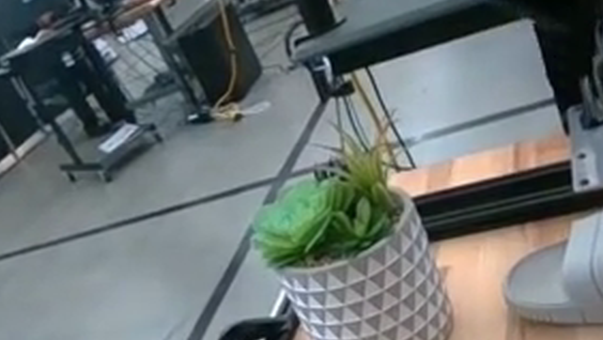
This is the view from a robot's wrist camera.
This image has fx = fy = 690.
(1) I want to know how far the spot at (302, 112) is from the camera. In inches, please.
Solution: The spot at (302, 112) sits about 152.2 in away.
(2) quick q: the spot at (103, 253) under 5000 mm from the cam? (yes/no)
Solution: yes
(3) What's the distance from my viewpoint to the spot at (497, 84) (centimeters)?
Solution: I'd say 324.9 cm.
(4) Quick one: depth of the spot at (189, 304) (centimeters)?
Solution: It's 257.7 cm away.
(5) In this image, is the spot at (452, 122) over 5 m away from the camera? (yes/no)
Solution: no
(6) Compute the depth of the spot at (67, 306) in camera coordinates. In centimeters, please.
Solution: 300.8 cm.
